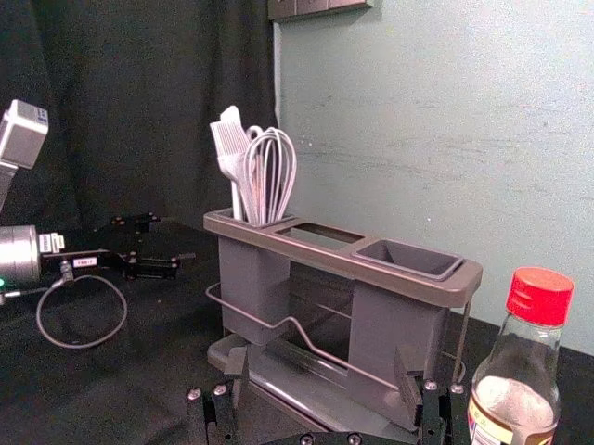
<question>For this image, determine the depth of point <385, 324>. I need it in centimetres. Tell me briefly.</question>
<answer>24.8 cm or so.</answer>
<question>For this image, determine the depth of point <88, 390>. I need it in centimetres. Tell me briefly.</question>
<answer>34.1 cm or so.</answer>
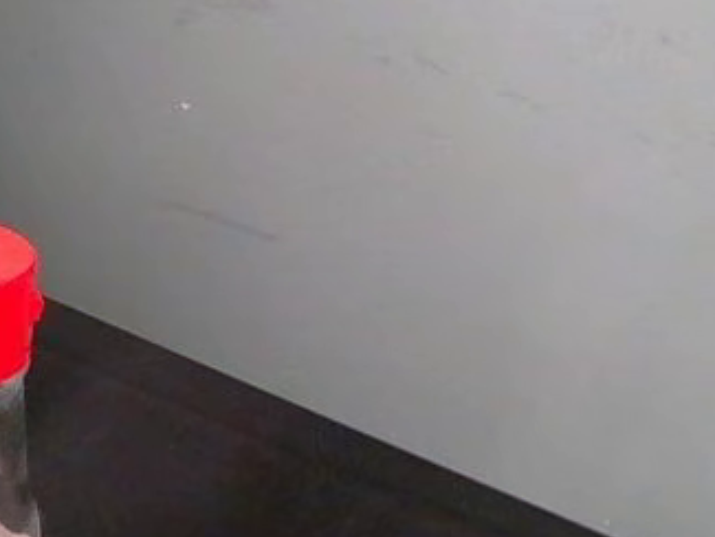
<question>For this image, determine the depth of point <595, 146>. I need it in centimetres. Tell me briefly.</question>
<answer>64.7 cm or so.</answer>
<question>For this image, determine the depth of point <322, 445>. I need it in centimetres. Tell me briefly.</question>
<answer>41.8 cm or so.</answer>
